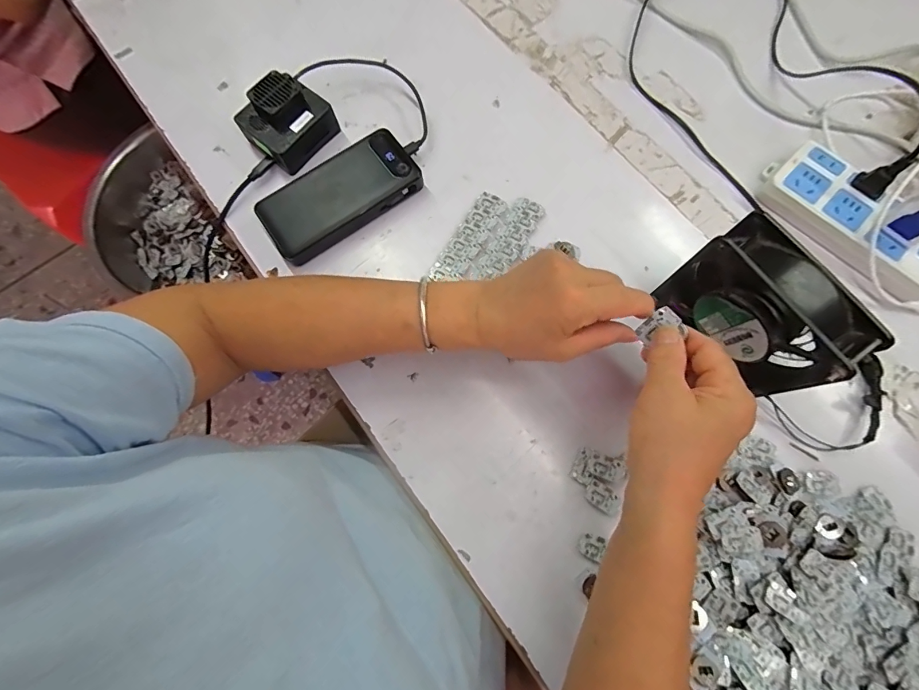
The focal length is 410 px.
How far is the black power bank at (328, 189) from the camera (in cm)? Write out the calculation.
Opposite edges: (271, 239), (408, 153)
True size ≈ 16.4 cm
Apparent size = √((408 − 271)² + (239 − 153)²) = 162 px
Distance = focal length × true size ÷ apparent size = 410 × 16.4 ÷ 162 = 41.5 cm
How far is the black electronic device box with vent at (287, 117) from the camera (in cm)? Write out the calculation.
Opposite edges: (249, 89), (321, 148)
True size ≈ 9.8 cm
Apparent size = √((321 − 249)² + (148 − 89)²) = 93 px
Distance = focal length × true size ÷ apparent size = 410 × 9.8 ÷ 93 = 43.2 cm
